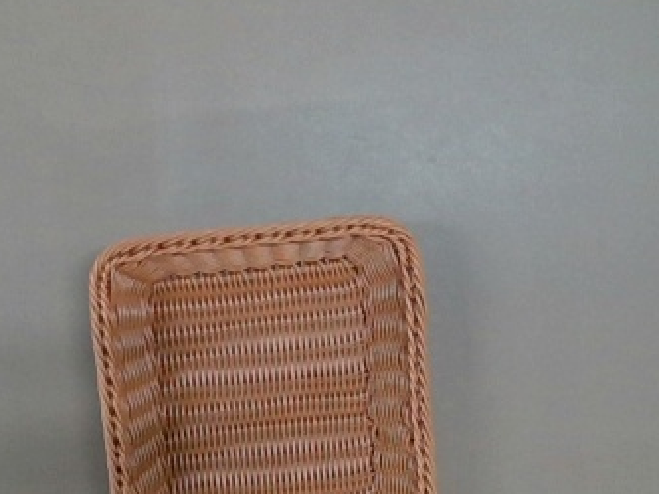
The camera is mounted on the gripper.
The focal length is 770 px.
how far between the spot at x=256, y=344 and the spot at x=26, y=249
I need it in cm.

20.1 centimetres

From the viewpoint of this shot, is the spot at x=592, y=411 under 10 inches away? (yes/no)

no

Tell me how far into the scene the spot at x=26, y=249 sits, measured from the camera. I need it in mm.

607 millimetres

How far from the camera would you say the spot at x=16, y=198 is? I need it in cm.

60.6 centimetres

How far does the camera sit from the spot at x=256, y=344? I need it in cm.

61.7 centimetres

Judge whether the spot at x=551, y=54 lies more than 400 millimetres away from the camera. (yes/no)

yes

